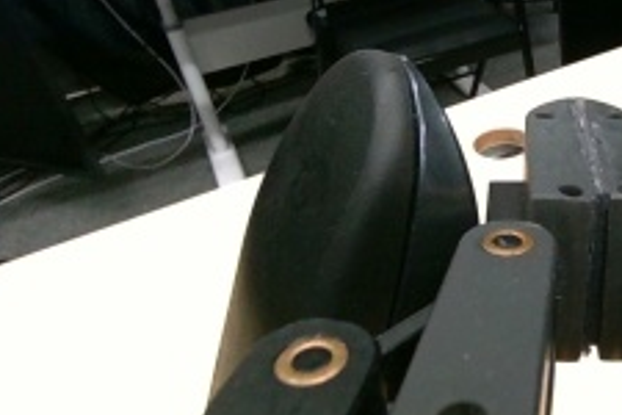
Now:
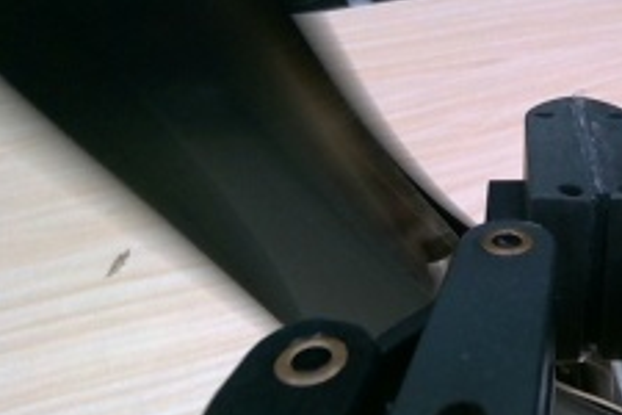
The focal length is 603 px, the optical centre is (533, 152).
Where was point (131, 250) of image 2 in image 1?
out of view
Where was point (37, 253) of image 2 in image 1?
out of view
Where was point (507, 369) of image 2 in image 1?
on the gripper
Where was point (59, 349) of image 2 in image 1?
out of view
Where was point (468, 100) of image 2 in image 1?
hidden
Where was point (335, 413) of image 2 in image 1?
on the gripper
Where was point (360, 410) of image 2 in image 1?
on the gripper
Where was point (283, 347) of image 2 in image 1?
on the gripper
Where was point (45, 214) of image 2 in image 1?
out of view
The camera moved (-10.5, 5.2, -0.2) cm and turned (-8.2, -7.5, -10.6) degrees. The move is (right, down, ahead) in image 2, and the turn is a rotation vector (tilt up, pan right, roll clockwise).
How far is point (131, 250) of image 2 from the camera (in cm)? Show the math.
In image 1: out of view, so can't triangulate
Depth: about 29.3 cm
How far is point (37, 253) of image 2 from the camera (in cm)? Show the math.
In image 1: out of view, so can't triangulate
Depth: about 29.0 cm
